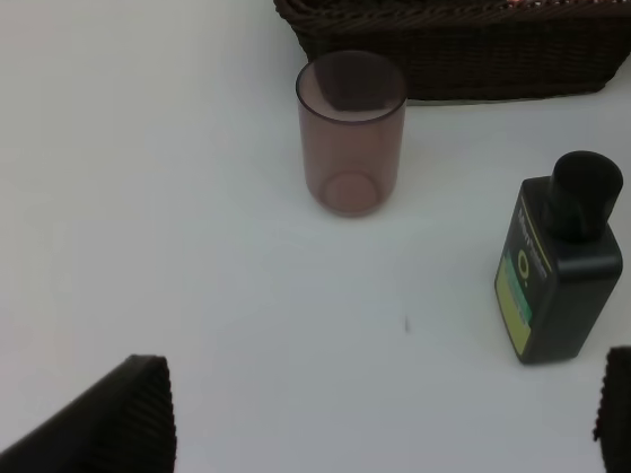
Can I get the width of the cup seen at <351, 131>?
64 mm

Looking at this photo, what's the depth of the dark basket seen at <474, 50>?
495 mm

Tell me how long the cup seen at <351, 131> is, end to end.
111 mm

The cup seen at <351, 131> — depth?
402 mm

